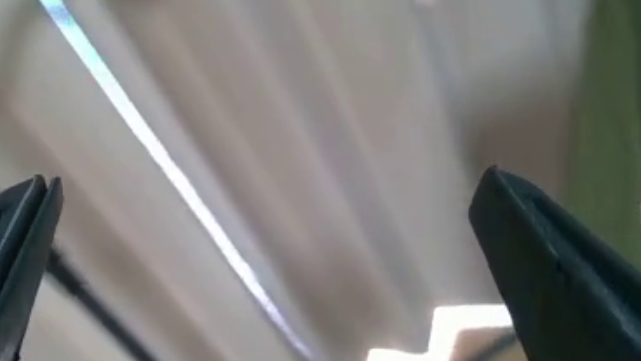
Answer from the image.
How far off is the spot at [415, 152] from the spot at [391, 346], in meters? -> 0.431 m.
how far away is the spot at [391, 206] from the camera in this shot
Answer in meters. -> 1.019 m.
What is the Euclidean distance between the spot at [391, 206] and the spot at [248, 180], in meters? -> 0.291 m.
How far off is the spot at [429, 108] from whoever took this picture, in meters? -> 0.957 m.
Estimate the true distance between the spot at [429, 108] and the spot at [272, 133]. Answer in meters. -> 0.272 m.
